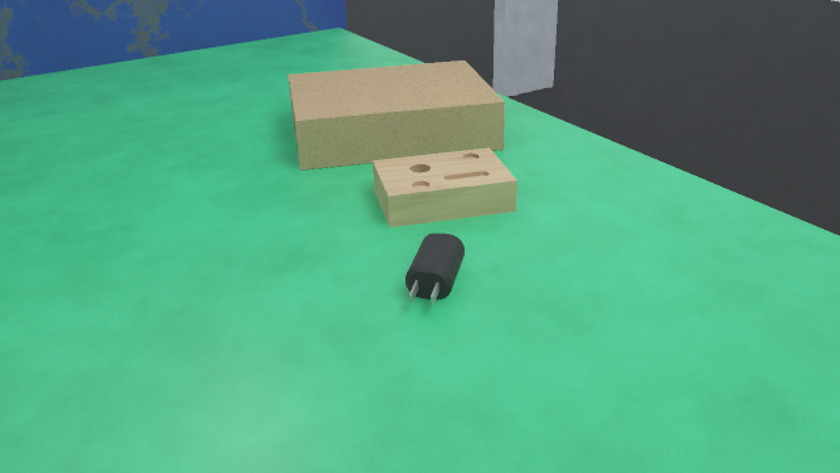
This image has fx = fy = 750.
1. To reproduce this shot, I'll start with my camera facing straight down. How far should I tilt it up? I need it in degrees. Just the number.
62
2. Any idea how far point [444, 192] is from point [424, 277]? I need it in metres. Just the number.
0.109
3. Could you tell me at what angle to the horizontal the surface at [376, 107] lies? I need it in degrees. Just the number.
1
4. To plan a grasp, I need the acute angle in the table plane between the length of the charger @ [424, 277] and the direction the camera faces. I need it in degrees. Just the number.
14
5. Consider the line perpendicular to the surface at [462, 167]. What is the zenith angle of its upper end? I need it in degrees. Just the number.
2
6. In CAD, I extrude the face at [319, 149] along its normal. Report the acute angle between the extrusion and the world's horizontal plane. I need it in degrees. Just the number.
0
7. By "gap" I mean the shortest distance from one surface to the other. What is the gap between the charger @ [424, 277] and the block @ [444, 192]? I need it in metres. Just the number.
0.054
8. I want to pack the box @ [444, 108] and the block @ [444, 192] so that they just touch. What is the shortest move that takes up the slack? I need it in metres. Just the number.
0.052
